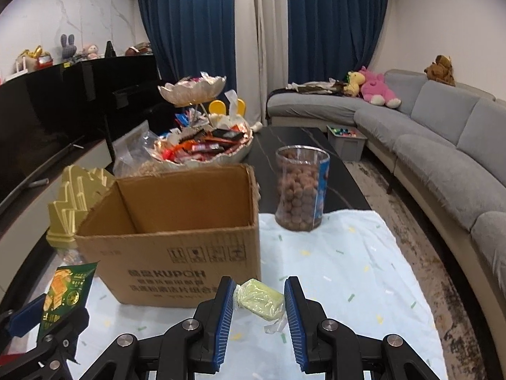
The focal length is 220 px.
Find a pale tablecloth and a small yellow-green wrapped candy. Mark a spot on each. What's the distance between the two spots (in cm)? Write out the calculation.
Pale tablecloth: pixel (346, 284), depth ≈ 32.5 cm
Small yellow-green wrapped candy: pixel (260, 298), depth ≈ 11.8 cm
Offset in the image plane ≈ 14.9 cm
Depth offset = 32.5 − 11.8 = 20.7 cm
Distance = √(offset in the image plane² + depth offset²) = √(14.9² + 20.7²) = 25.5 cm
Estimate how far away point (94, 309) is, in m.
0.286
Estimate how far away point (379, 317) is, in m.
0.271
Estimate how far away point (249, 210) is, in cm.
36.7
